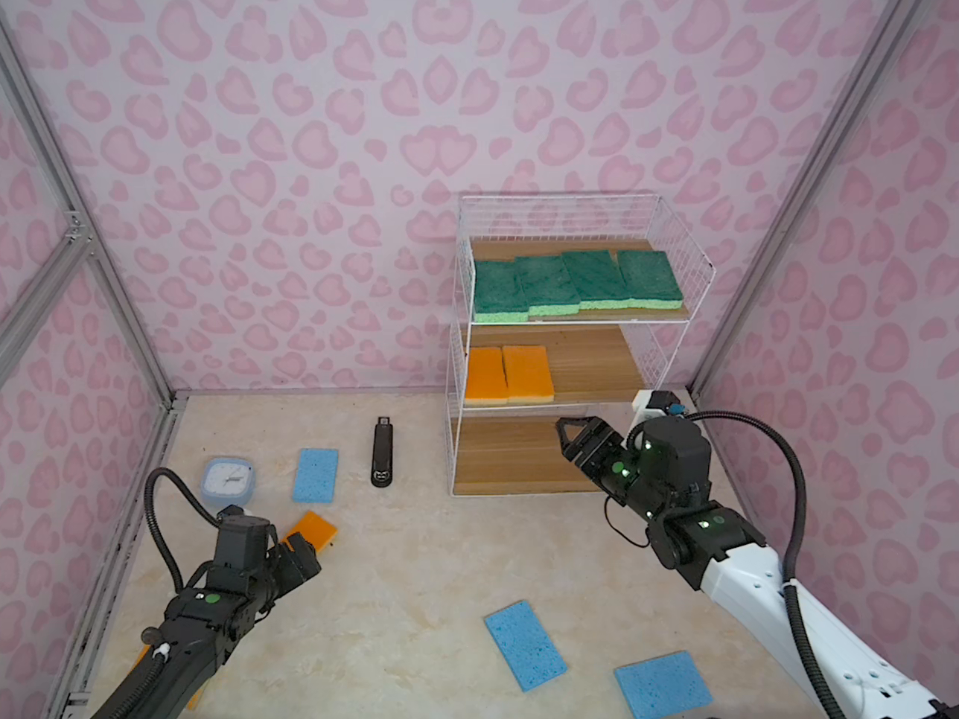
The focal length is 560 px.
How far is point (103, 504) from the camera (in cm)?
104.5
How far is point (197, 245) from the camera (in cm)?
99.6
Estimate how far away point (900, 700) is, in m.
0.420
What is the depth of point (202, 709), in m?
0.825
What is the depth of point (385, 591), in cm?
93.8
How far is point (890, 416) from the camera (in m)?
0.803
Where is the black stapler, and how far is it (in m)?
(383, 454), 1.082 m
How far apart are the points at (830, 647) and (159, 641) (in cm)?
59.8
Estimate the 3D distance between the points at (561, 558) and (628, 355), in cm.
36.6
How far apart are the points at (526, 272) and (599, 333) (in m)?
0.265
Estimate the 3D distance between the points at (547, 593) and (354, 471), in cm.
41.9
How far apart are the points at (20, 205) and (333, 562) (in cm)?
73.0
